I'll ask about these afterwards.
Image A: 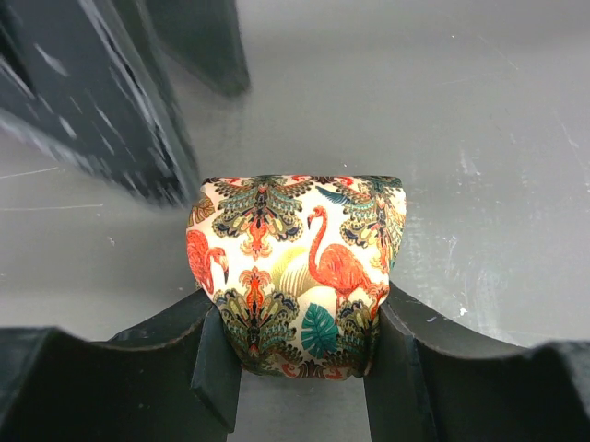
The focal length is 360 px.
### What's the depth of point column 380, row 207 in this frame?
4.0 inches

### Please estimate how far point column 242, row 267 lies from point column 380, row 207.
1.6 inches

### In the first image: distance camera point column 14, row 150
6.9 inches

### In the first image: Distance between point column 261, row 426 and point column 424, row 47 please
7.4 inches

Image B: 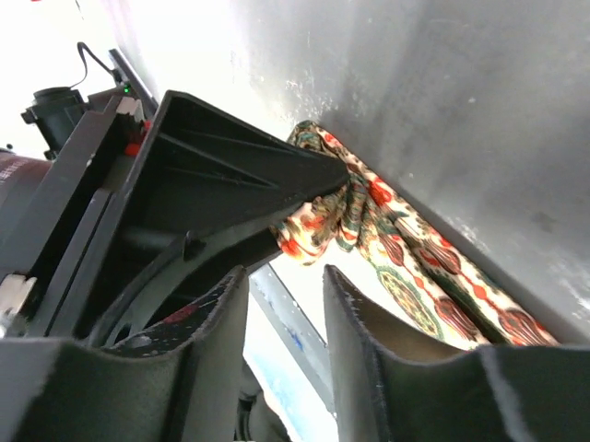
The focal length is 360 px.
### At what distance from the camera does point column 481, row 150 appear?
4.2 inches

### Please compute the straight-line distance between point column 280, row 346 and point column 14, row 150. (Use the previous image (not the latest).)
6.7 inches

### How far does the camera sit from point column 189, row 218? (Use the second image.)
4.8 inches

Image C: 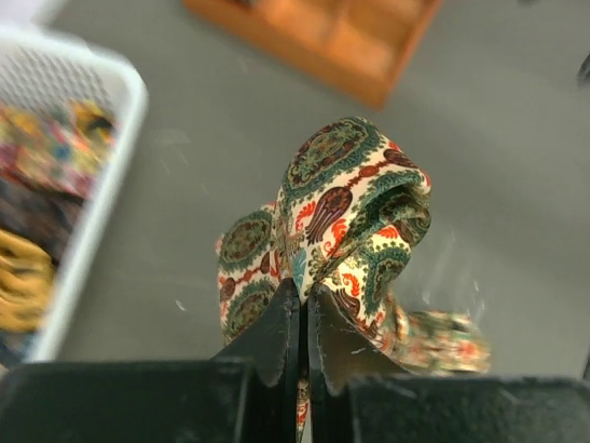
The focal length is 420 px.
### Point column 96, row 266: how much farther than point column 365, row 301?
11.6 inches

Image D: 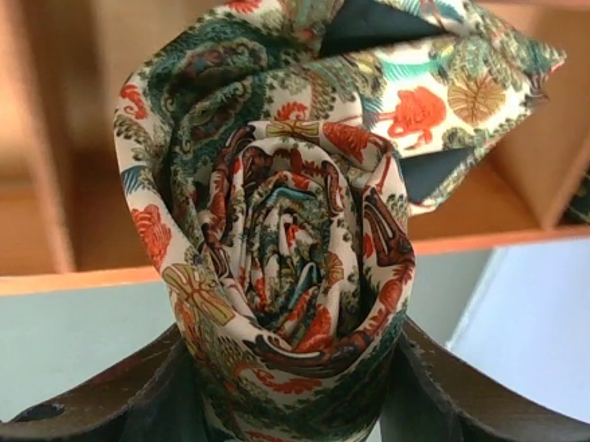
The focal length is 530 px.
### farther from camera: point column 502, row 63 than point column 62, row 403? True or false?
True

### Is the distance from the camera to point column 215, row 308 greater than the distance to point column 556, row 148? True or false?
False

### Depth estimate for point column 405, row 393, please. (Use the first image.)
2.9 inches

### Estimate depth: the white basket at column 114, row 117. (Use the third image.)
16.0 inches

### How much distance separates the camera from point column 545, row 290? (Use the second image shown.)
4.3 inches

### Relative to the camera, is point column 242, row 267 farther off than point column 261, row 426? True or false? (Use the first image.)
False

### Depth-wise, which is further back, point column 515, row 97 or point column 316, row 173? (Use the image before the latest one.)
Point column 515, row 97

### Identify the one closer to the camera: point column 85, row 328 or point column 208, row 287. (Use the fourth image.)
Point column 208, row 287

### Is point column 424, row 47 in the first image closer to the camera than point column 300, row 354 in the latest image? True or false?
False

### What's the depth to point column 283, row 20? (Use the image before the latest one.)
20.0 inches

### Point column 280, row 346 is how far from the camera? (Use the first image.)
3.8 inches

